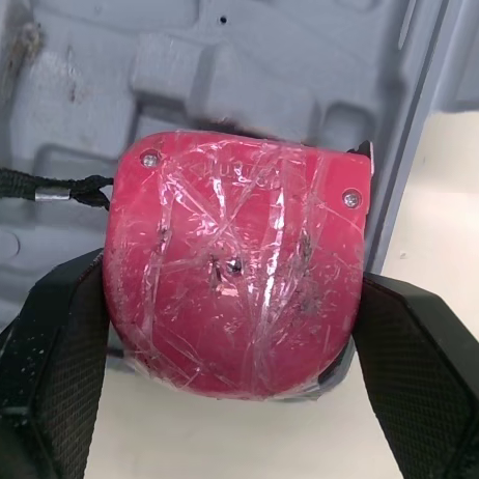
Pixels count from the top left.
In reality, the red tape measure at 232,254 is 6 cm wide.
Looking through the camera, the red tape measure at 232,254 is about 8 cm away.
